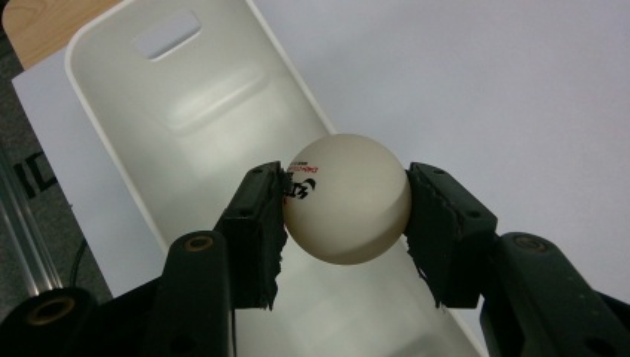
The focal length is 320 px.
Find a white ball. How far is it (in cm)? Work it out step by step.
Location: (352, 228)
Edges: (284, 199), (410, 199)
Size in pixels = 410 − 284 = 126 px
Physical size ≈ 3.7 cm
Distance from the camera = focal length × physical size / size in pixels = 320 × 3.7 / 126 = 9.4 cm
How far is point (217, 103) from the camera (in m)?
0.248
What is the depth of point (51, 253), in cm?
92.3
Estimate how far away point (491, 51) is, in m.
0.240
